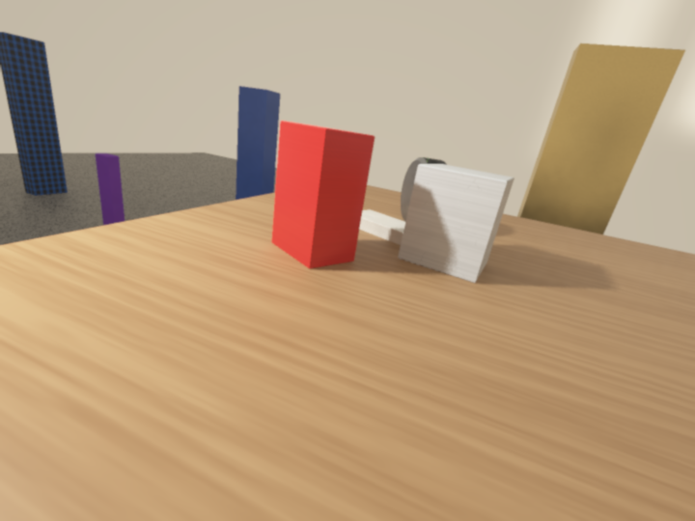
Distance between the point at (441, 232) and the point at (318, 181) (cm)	12 centimetres
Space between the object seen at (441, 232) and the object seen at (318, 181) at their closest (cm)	5 centimetres
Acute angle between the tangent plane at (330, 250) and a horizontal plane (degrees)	90°
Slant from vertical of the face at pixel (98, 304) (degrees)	90°
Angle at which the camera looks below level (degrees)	21°
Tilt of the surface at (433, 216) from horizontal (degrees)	90°
